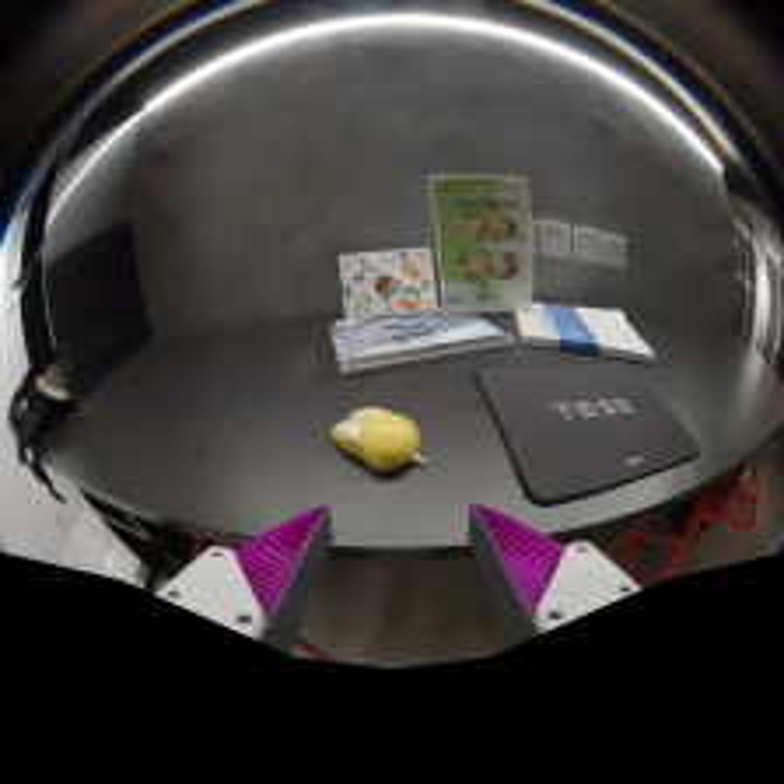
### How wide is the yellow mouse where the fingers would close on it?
5.5 cm

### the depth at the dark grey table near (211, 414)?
38.6 cm

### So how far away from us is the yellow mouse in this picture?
28.0 cm

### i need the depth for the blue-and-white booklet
52.0 cm

